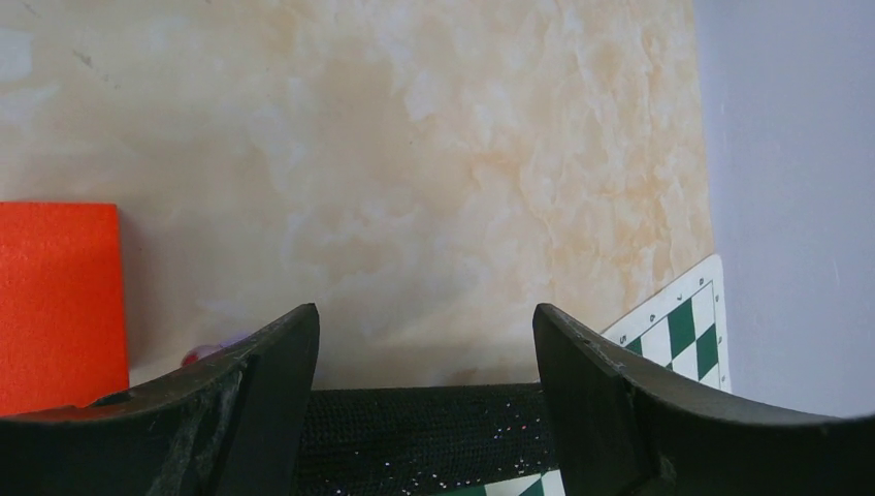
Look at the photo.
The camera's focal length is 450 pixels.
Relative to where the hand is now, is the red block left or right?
left
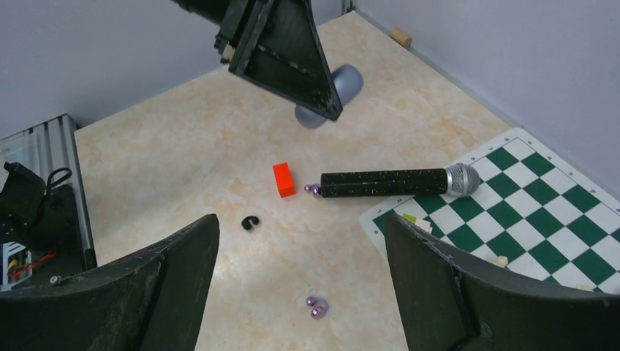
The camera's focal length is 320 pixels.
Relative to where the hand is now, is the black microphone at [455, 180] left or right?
right
